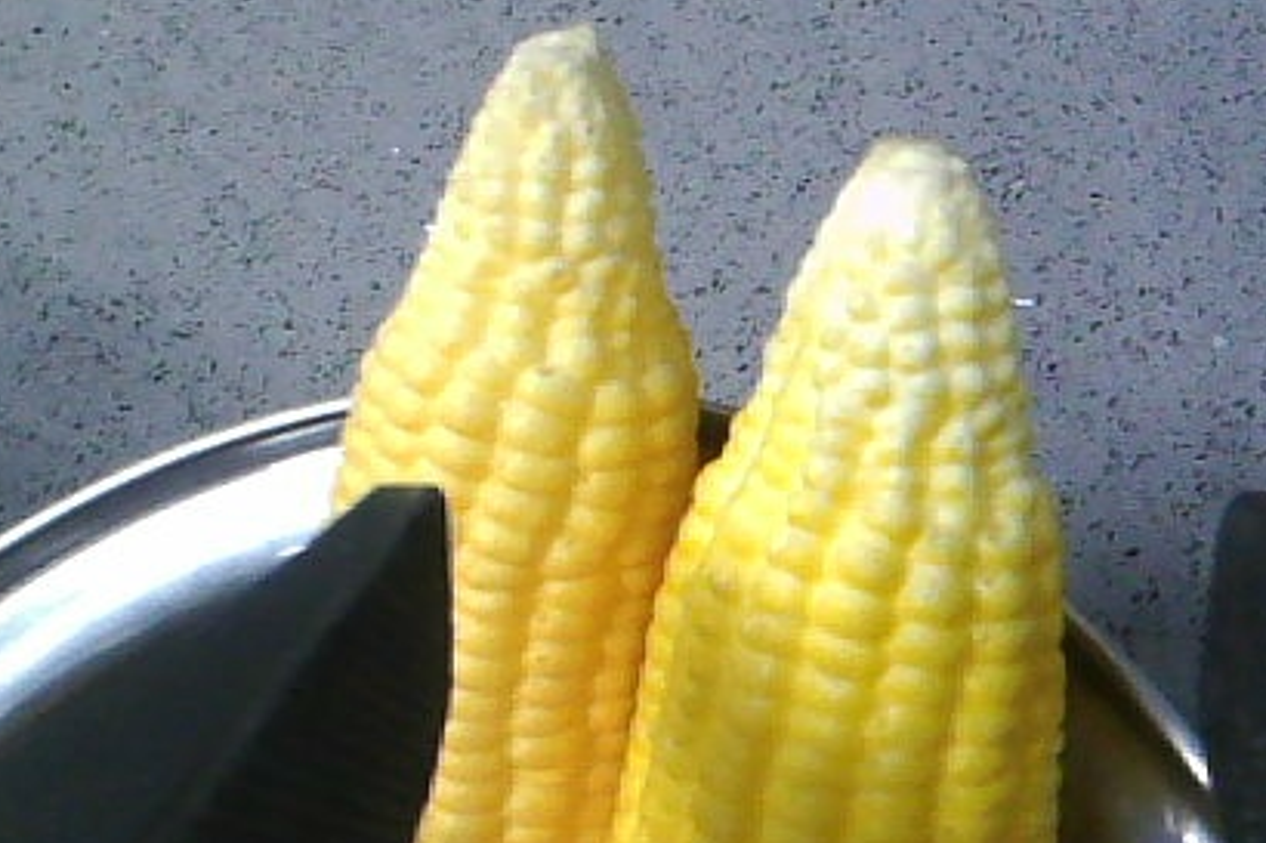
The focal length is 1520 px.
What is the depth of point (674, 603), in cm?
14.5
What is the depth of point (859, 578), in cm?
13.5
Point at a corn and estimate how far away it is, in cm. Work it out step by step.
Location: (835, 807)
Endpoints: (670, 566), (1059, 609)
Span in the image = √((1059 − 670)² + (609 − 566)²) = 391 px
True span ≈ 3.7 cm
Depth = focal length × true span ÷ span in the image = 1520 × 3.7 ÷ 391 = 14.4 cm
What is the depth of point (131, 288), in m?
0.416
